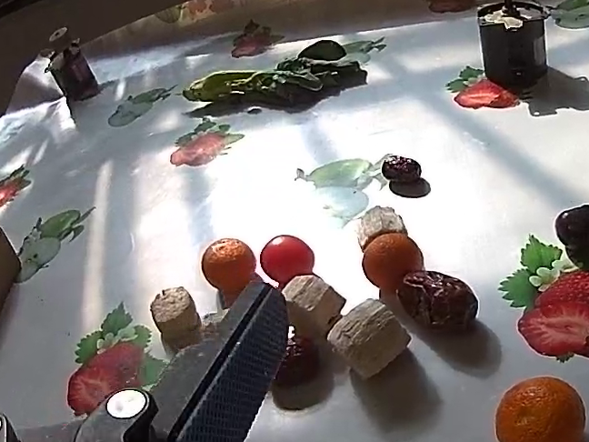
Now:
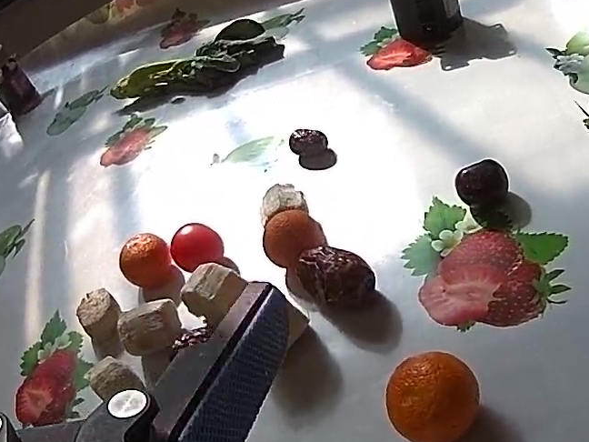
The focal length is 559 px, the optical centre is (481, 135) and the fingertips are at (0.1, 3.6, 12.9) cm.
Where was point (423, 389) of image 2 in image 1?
[540, 410]
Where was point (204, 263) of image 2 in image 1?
[301, 275]
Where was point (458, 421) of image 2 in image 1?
out of view
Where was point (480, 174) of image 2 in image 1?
[581, 218]
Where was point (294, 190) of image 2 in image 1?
[394, 214]
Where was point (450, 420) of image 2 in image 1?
[560, 441]
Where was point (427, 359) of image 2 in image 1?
[542, 383]
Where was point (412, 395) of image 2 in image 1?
[528, 415]
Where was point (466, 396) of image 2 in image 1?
[577, 419]
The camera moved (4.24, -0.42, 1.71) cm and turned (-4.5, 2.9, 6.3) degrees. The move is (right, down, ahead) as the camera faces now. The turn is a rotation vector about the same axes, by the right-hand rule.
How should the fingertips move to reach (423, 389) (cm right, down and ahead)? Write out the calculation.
Same point in image 1: (540, 410)
Lens distortion: too large to triangulate
Estimated depth ≈ 18.1 cm
Right of the camera ≈ -2.0 cm
Down from the camera ≈ 8.9 cm
Offset = (right, down, depth) - fingertips = (-2.0, 8.9, 18.1) - (0.1, 3.6, 12.9) = (-2.1, 5.3, 5.2) cm
Is that point where the fingertips would close? no
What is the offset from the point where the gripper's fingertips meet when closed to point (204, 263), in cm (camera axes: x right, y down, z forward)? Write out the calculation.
Same point in image 1: (301, 275)
Lens distortion: too large to triangulate
Estimated depth ≈ 25.4 cm
Right of the camera ≈ -14.0 cm
Down from the camera ≈ 6.5 cm
Offset = (right, down, depth) - fingertips = (-14.0, 6.5, 25.4) - (0.1, 3.6, 12.9) = (-14.1, 2.9, 12.5) cm
Is that point where the fingertips would close? no
